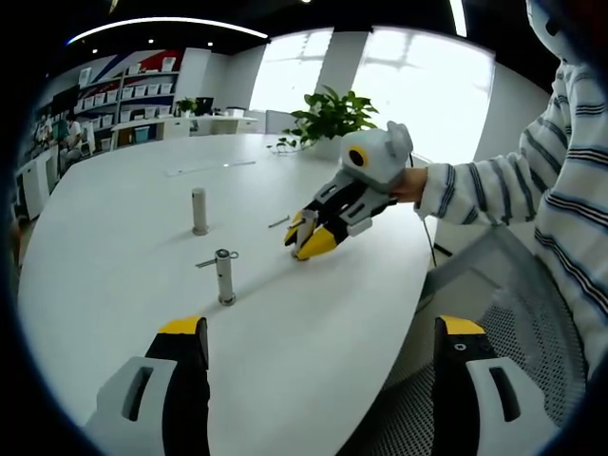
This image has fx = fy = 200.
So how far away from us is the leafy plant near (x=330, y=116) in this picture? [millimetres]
around 790 mm
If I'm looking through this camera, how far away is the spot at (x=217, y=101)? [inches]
around 161.3 in
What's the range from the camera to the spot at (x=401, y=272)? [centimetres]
around 30.2 cm
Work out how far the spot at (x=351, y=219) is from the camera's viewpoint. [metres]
around 0.233 m
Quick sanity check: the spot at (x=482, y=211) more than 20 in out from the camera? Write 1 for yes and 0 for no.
0
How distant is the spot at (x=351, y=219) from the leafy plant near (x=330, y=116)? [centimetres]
around 75.1 cm
